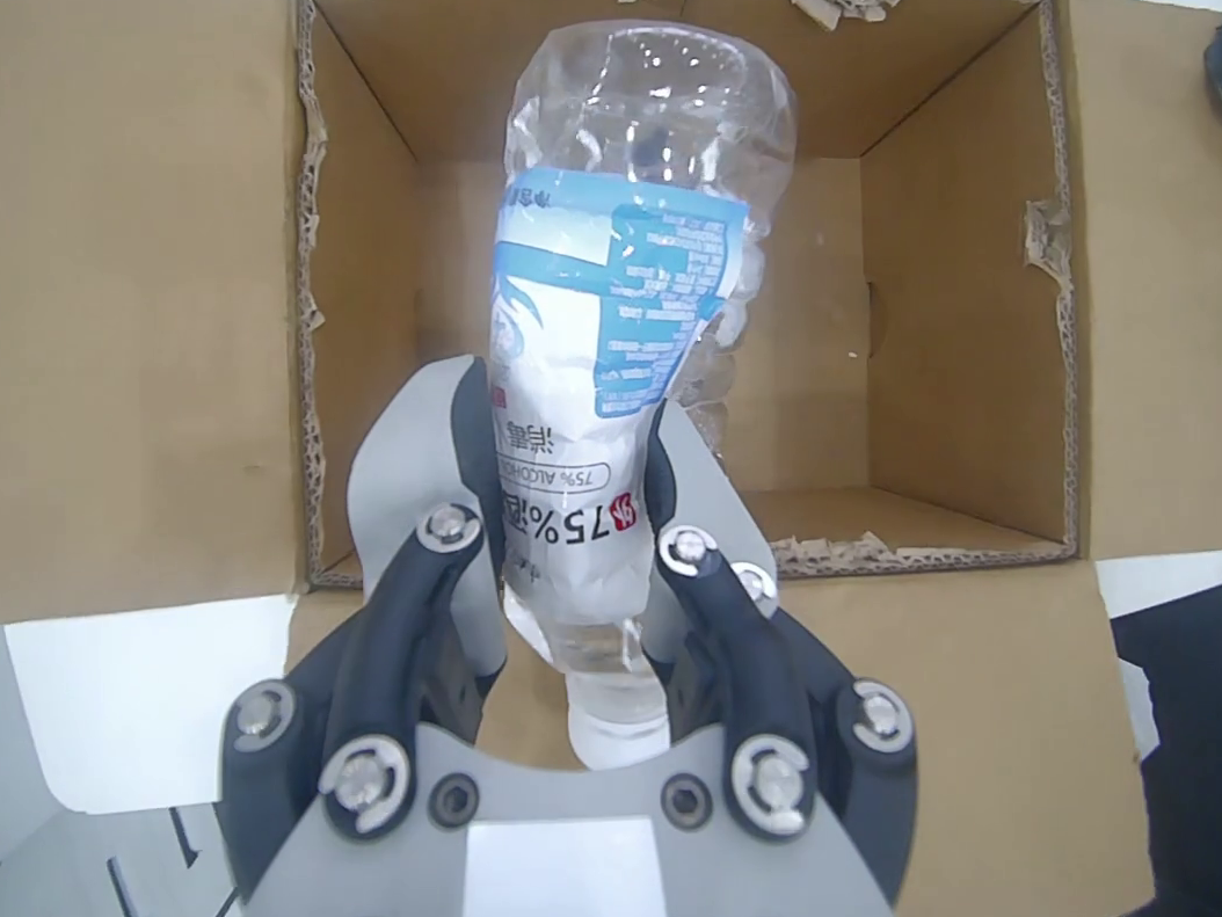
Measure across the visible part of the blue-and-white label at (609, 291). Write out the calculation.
True size ≈ 3.2 cm
Edges: (592, 381), (631, 181)
Size in pixels = √((631 − 592)² + (381 − 181)²) = 204 px
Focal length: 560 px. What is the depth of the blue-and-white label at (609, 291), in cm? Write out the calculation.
Distance from the camera = focal length × true size ÷ size in pixels = 560 × 3.2 ÷ 204 = 8.8 cm
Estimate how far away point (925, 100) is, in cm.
28.6
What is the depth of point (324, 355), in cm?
21.2
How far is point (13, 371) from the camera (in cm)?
16.5
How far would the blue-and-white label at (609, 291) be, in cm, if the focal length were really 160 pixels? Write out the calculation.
Distance from the camera = focal length × true size ÷ size in pixels = 160 × 3.2 ÷ 204 = 2.5 cm
